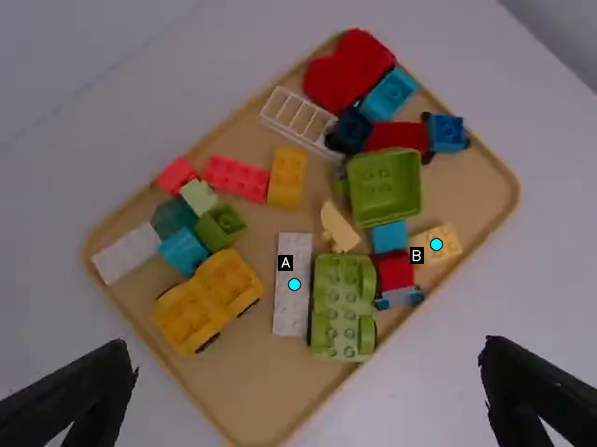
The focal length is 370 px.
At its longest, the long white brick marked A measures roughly ten centimetres.
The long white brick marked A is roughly three centimetres across.
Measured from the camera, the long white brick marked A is thirty-four centimetres away.
